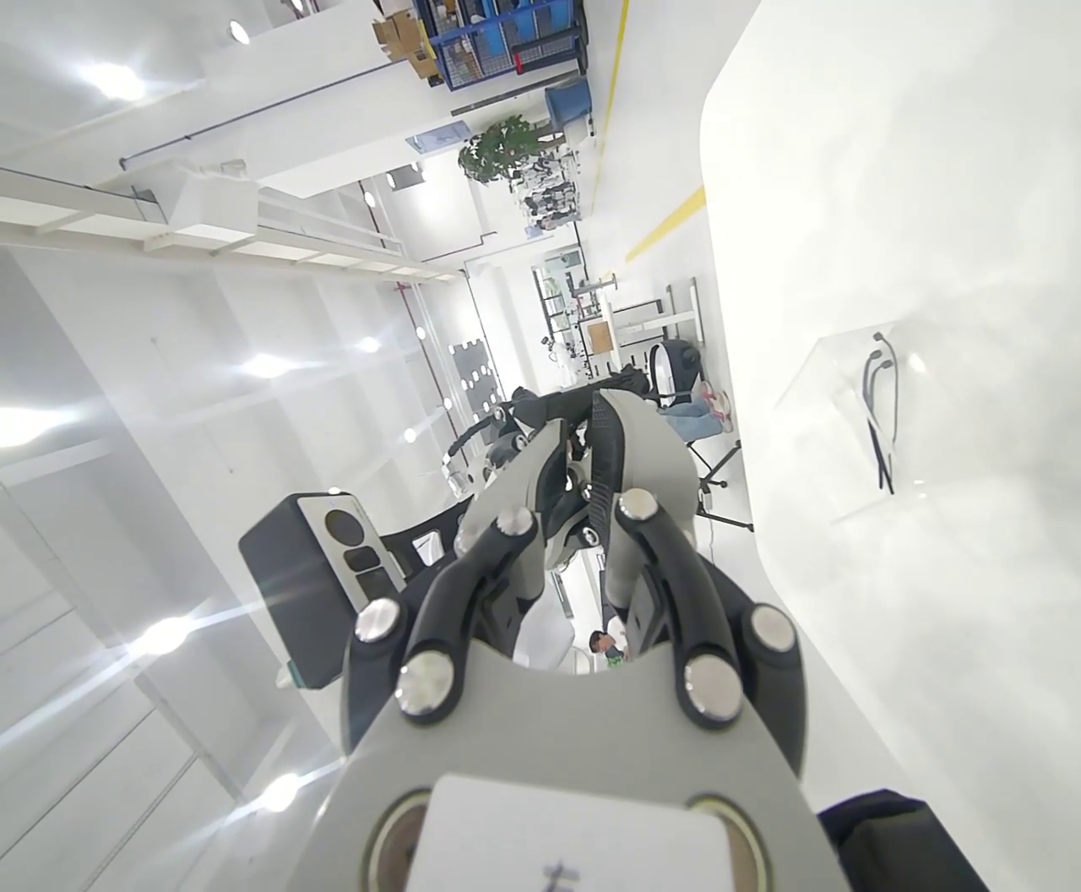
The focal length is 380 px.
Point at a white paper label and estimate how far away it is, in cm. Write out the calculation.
Location: (490, 834)
Endpoints: (421, 833), (725, 833)
Apparent size = 725 − 421 = 304 px
Actual size ≈ 3.6 cm
Depth = focal length × actual size / apparent size = 380 × 3.6 / 304 = 4.5 cm
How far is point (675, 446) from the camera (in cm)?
10.1
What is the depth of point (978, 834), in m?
0.229
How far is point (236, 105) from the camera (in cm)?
398.7
